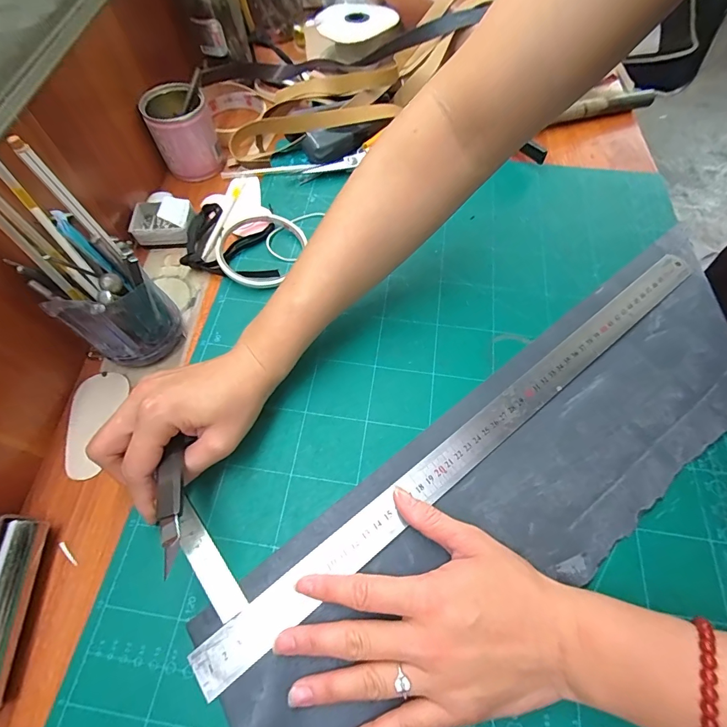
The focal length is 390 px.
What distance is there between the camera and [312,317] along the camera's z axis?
0.941ft

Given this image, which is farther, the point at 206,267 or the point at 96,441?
the point at 206,267

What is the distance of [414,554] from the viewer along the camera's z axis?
0.27m

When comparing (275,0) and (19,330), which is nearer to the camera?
(19,330)

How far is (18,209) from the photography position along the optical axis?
25.9 centimetres

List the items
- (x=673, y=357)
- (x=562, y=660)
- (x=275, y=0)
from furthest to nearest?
(x=275, y=0), (x=673, y=357), (x=562, y=660)

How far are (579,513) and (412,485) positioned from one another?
120 millimetres

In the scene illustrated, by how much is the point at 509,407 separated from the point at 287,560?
0.20 m

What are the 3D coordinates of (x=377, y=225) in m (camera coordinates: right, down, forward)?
(0.010, -0.097, 0.273)

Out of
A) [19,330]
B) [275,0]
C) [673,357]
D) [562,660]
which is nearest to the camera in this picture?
[562,660]

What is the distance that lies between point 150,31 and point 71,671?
0.58 meters

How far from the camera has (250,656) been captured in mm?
242

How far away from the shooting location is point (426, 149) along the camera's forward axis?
262 millimetres

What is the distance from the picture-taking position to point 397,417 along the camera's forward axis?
31.7cm

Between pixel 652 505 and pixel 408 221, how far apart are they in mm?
270

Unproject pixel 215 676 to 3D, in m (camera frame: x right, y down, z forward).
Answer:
(-0.090, 0.191, 0.237)

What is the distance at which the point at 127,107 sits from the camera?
41.6cm

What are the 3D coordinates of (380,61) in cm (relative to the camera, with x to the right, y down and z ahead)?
(2.1, -37.3, 48.2)

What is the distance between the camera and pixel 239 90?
0.49 metres

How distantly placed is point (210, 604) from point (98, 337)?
20.7cm

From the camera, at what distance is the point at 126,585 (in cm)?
26.2

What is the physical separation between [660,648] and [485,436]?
5.90 inches

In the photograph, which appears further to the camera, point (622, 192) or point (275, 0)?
point (275, 0)
